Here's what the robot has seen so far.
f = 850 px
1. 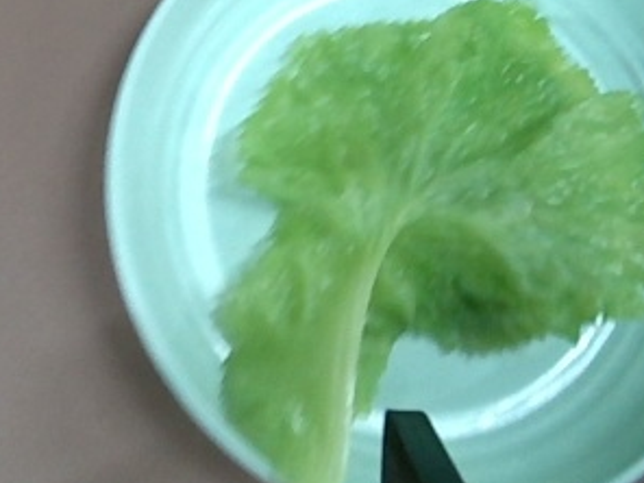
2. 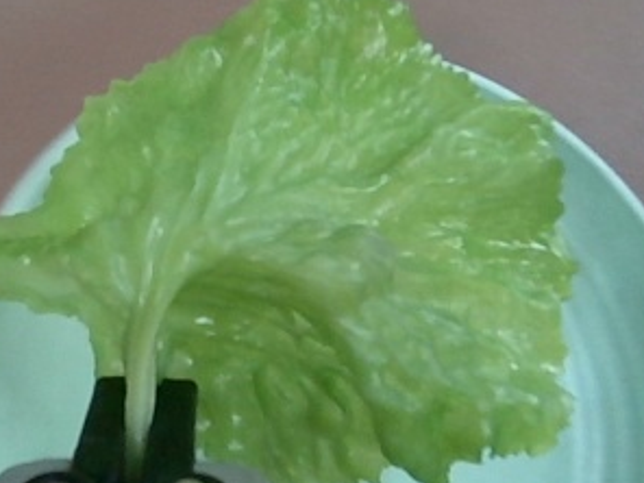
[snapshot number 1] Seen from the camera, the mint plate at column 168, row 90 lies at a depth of twenty-five centimetres.
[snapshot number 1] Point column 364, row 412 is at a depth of twenty-five centimetres.
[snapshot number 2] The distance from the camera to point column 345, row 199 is sixteen centimetres.
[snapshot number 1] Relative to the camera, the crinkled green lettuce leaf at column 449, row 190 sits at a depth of twenty-five centimetres.
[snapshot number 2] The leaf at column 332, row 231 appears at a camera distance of sixteen centimetres.
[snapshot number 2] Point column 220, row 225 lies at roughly fifteen centimetres from the camera.
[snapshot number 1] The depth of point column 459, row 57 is twenty-six centimetres.
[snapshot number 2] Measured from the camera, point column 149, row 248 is fifteen centimetres away.
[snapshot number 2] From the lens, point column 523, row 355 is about sixteen centimetres away.
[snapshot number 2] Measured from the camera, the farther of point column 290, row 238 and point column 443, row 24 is point column 443, row 24.
